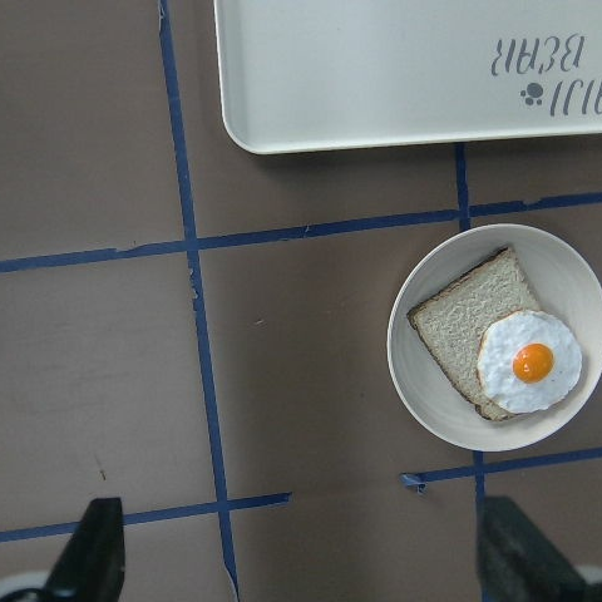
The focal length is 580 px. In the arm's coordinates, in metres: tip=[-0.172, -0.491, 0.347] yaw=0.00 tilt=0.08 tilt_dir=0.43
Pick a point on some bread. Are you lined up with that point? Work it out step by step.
Bread: at (452, 320)
Spot straight below the gripper: (238, 336)
Offset right in the picture ≈ 0.184 m
Offset up in the picture ≈ 0.012 m
Picture right, in the arm's axes = (cos(yaw), sin(yaw)) = (cos(0.00), sin(0.00)) = (1.000, 0.000)
Picture up, in the arm's axes = (-sin(yaw), cos(yaw)) = (0.000, 1.000)
Move = offset right · picture right + offset up · picture up = 0.184 · (1.000, 0.000) + 0.012 · (0.000, 1.000) = (0.184, 0.012) m
Target = tip + move = (-0.172, -0.491) + (0.184, 0.012) = (0.012, -0.479) m
Length of the move = √(0.184² + 0.012²) = 0.184 m
Lined up (within 0.02 m)? 0.184 ≥ 0.02, so no
